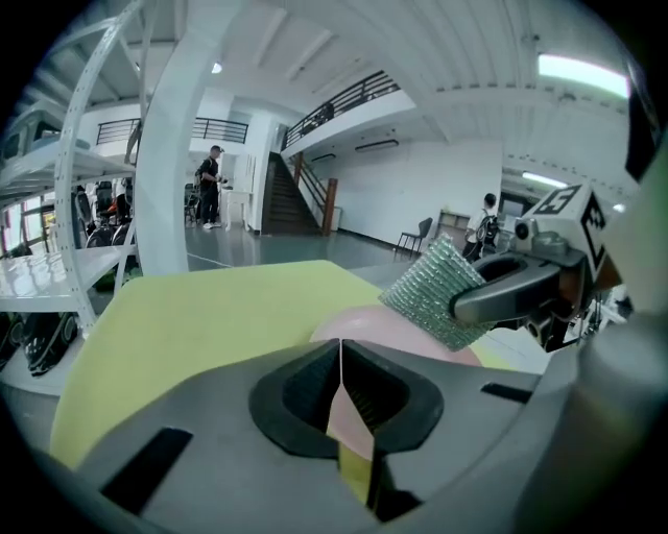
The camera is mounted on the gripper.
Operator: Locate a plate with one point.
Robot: (x=366, y=324)
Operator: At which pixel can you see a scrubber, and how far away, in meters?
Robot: (x=439, y=291), 0.1 metres
